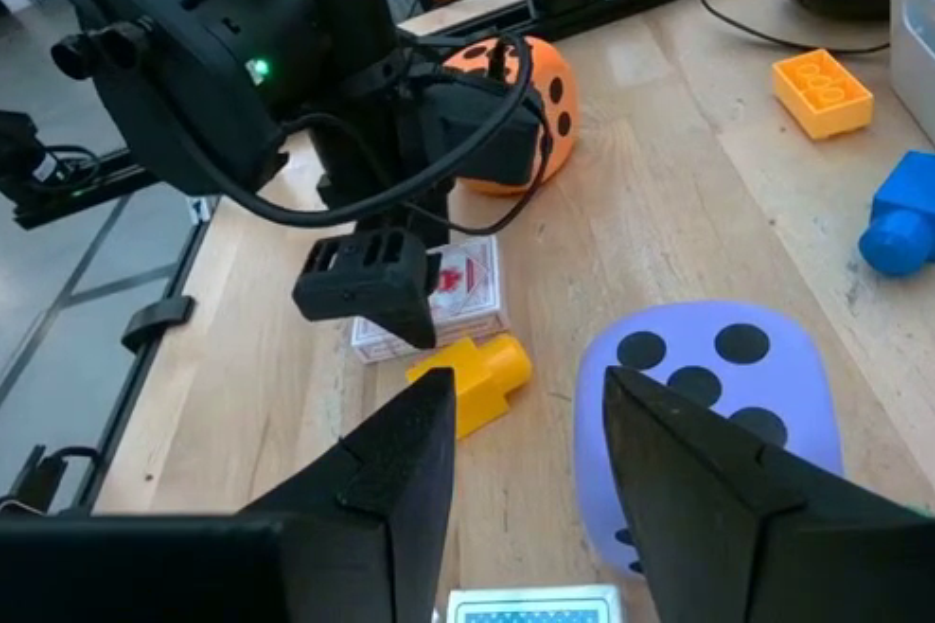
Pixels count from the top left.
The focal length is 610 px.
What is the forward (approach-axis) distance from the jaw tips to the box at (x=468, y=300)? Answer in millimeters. approximately 198 millimeters
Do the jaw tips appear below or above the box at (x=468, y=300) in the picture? below
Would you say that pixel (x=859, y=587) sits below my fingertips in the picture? yes
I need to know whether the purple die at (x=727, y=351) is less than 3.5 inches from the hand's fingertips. no
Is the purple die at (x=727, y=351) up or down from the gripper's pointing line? down
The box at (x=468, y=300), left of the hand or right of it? left
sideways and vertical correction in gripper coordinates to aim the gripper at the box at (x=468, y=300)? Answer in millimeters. left 11 millimeters, then down 63 millimeters
